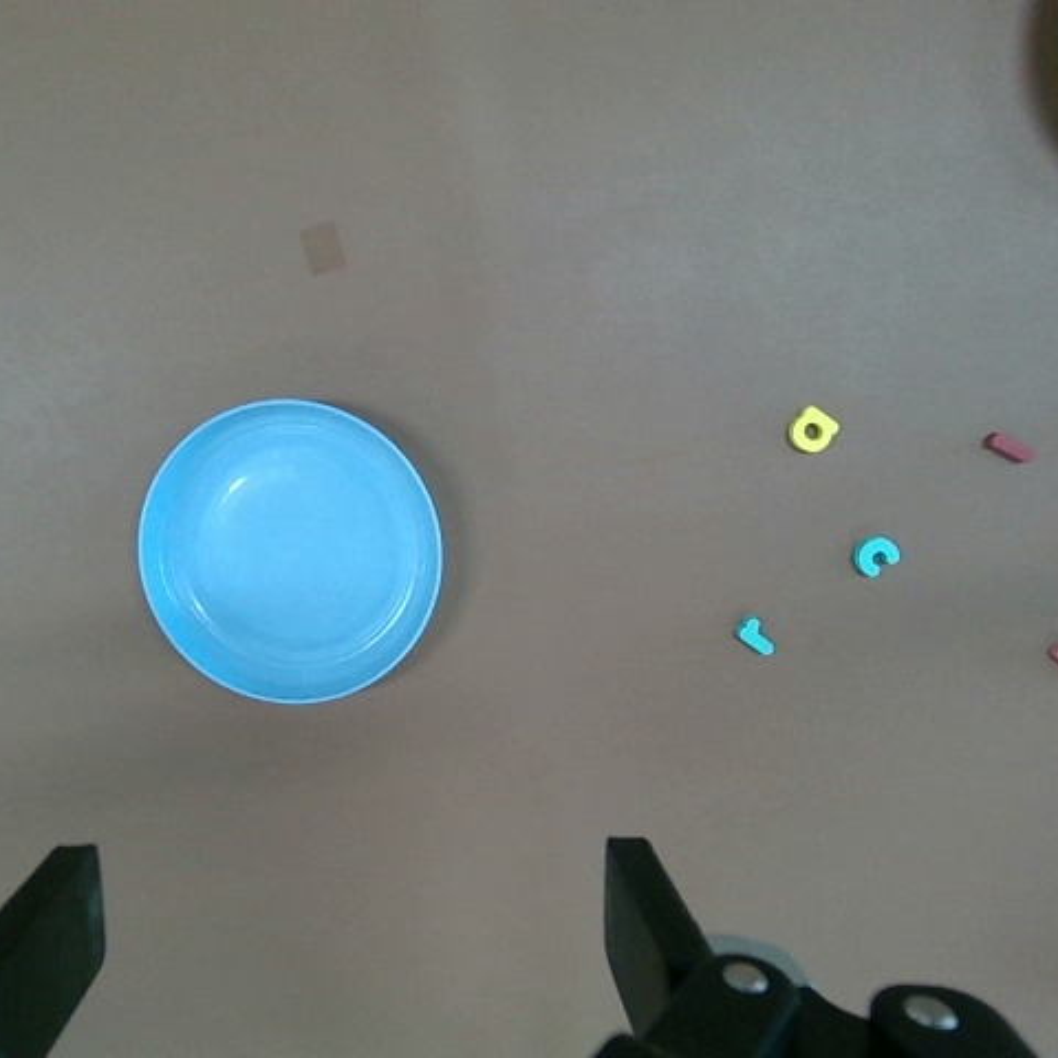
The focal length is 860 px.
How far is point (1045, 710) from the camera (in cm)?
55.6
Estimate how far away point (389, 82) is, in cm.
52.3
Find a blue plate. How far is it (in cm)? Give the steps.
Position in the image: (289, 552)
Endpoints: (180, 443), (400, 662)
Apparent size = √((400 − 180)² + (662 − 443)²) = 310 px
True size ≈ 20.0 cm
Depth = focal length × true size ÷ apparent size = 860 × 20.0 ÷ 310 = 55.5 cm
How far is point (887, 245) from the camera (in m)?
0.519
